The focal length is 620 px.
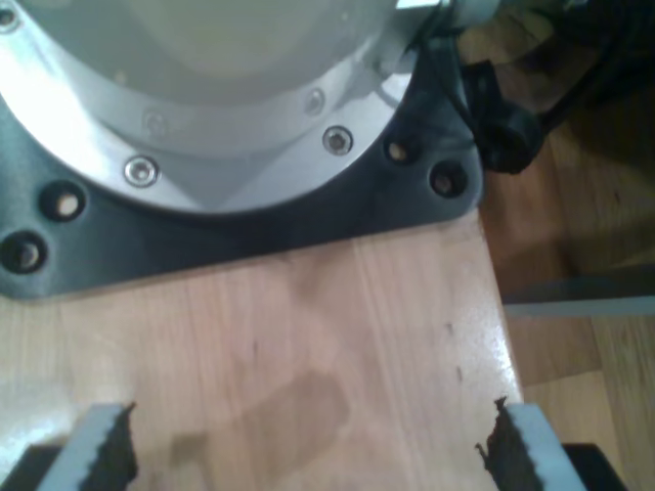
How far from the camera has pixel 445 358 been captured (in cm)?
19.3

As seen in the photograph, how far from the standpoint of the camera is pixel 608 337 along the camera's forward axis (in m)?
1.084

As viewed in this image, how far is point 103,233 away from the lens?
0.571 feet

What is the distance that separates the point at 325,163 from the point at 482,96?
0.203 ft

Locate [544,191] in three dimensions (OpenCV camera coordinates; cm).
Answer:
(38.8, -10.5, 112.6)

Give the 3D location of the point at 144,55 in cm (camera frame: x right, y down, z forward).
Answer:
(-2.4, -2.6, 8.3)

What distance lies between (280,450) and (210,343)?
3.7 centimetres

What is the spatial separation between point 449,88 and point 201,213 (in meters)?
0.085

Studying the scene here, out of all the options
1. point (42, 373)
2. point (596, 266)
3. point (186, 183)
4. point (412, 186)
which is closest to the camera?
point (186, 183)

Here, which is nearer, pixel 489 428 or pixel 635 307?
pixel 489 428

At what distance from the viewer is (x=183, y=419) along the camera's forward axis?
0.178m

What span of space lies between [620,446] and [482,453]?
40.28 inches

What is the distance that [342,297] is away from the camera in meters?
0.189

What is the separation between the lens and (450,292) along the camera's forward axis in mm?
196

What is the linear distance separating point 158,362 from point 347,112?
0.095m

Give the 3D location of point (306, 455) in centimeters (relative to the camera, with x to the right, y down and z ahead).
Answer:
(-0.6, 6.0, 18.3)

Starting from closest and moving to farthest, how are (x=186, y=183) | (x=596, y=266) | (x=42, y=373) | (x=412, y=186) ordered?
(x=186, y=183) → (x=42, y=373) → (x=412, y=186) → (x=596, y=266)

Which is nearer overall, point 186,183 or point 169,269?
point 186,183

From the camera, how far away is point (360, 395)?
187 millimetres

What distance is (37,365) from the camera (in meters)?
0.172

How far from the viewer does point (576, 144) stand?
1.145m

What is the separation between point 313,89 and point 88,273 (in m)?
0.101
